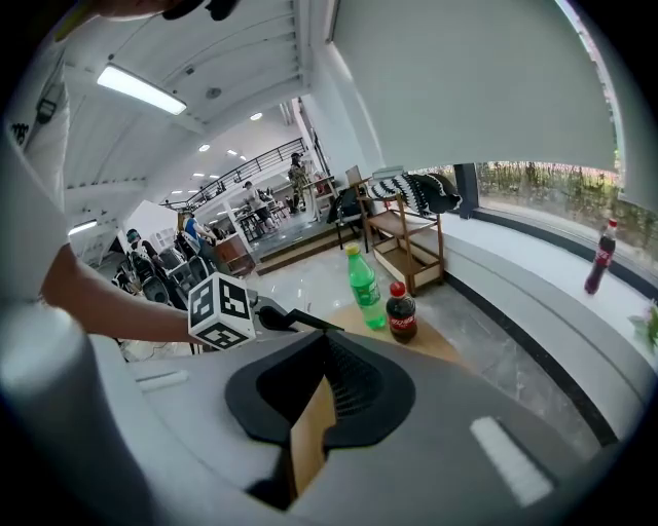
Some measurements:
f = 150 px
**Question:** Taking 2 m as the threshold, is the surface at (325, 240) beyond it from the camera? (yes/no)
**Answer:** Yes

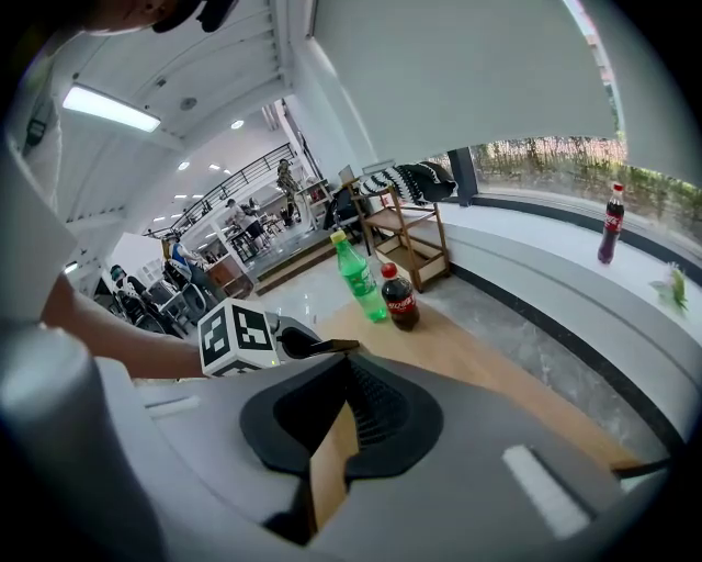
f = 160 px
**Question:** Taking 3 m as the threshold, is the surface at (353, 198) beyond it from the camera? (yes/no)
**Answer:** No

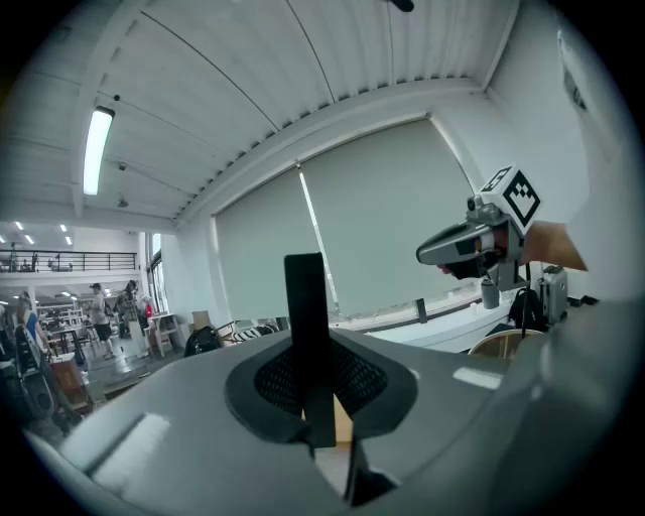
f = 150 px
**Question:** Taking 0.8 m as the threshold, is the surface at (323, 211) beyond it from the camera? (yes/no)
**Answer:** Yes

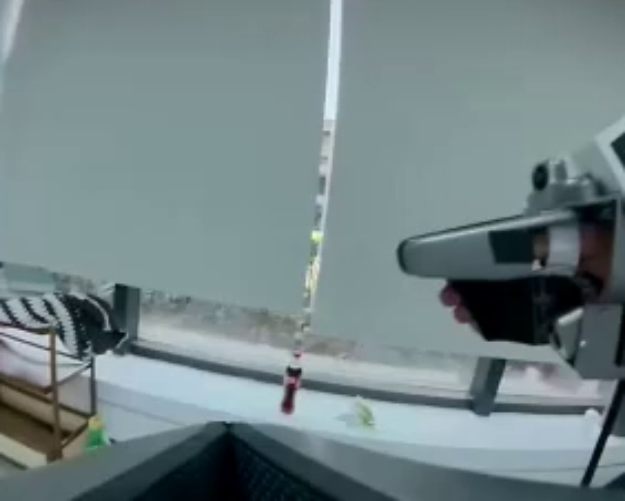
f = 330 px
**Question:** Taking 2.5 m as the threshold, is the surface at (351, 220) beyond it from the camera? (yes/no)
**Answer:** No

